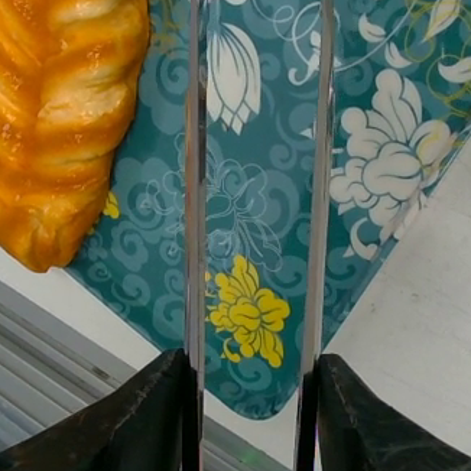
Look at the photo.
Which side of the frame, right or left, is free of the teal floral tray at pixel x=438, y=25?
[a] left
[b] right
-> a
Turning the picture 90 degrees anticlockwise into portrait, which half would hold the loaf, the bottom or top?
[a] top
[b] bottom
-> b
